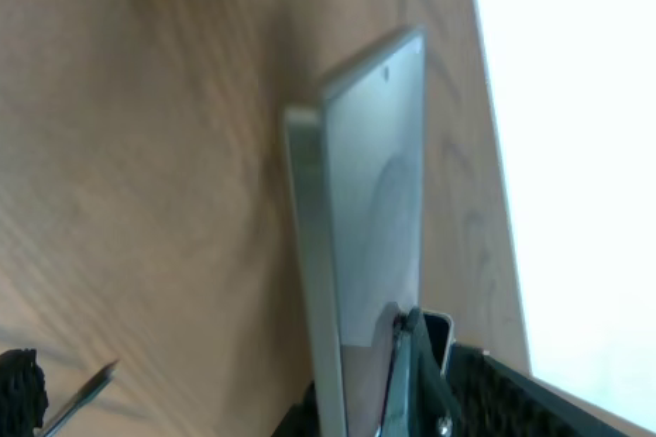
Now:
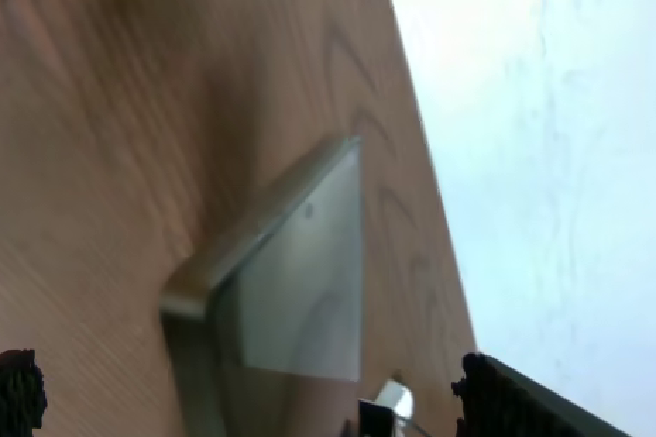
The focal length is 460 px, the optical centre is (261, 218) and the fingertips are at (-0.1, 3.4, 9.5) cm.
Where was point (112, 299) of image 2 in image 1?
[193, 222]
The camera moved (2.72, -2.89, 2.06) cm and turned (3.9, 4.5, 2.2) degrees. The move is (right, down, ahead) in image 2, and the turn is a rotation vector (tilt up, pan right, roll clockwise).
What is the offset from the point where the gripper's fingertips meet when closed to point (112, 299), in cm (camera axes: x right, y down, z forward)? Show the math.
In image 1: (193, 222)
Lens distortion: small
With the camera's turn undone = (193, 222) rotated by (-3.9, -4.5, -2.2) degrees = (156, 257)
Parallax in x = 156 - 112 = 44 px
Pixels from centre = 156 - 261 = -105 px
Depth = (focal length * move right - pixels from centre * move ahead) / parallax = (460 * 2.72 - (-105) * 2.06) / 44 = (1251.2 - (-216.3)) / 44 = 1467.5 / 44 = 33.4 cm
Right of the camera = (x - centre x) * depth / focal length = (112 - 261) * 33.4 / 460 = -10.8 cm
Down from the camera = (y - centre y) * depth / focal length = (299 - 218) * 33.4 / 460 = 5.9 cm
From the fingertips = (right, down, depth) - fingertips = (-10.8, 5.9, 33.4) - (-0.1, 3.4, 9.5) = (-10.7, 2.5, 23.9) cm
If I closed now, would that point be between the fingertips? no
